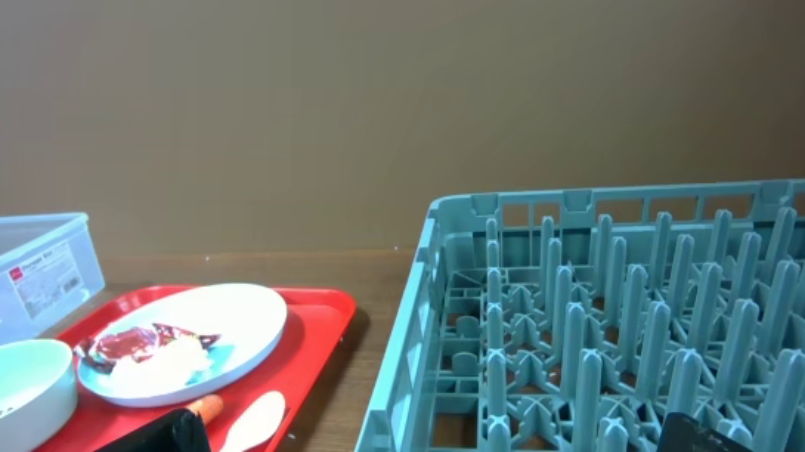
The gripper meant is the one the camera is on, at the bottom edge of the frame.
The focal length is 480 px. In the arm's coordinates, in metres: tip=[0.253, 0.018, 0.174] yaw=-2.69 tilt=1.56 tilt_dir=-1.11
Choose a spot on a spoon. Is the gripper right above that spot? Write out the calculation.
Spoon: pixel (241, 429)
Spot straight below the gripper: below the image
Gap right in the image ≈ -0.152 m
Gap up in the image ≈ 0.189 m
Image right, in the arm's axes = (cos(yaw), sin(yaw)) = (cos(-2.69), sin(-2.69)) = (-0.900, -0.436)
Image up, in the arm's axes = (-sin(yaw), cos(yaw)) = (0.436, -0.900)
Move = gap right × image right + gap up × image up = -0.152 × (-0.900, -0.436) + 0.189 × (0.436, -0.900) = (0.219, -0.104) m
New position = tip + move = (0.253, 0.018) + (0.219, -0.104) = (0.472, -0.086) m
Length of the move = √(0.219² + (-0.104)²) = 0.242 m
Lined up (within 0.02 m)? 0.242 ≥ 0.02, so no
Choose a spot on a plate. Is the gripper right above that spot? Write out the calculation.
Plate: pixel (241, 327)
Spot straight below the gripper: below the image
Gap right in the image ≈ -0.203 m
Gap up in the image ≈ 0.328 m
Image right, in the arm's axes = (cos(yaw), sin(yaw)) = (cos(-2.69), sin(-2.69)) = (-0.900, -0.436)
Image up, in the arm's axes = (-sin(yaw), cos(yaw)) = (0.436, -0.900)
Move = gap right × image right + gap up × image up = -0.203 × (-0.900, -0.436) + 0.328 × (0.436, -0.900) = (0.326, -0.207) m
New position = tip + move = (0.253, 0.018) + (0.326, -0.207) = (0.579, -0.189) m
Length of the move = √(0.326² + (-0.207)²) = 0.386 m
Lined up (within 0.02 m)? 0.386 ≥ 0.02, so no
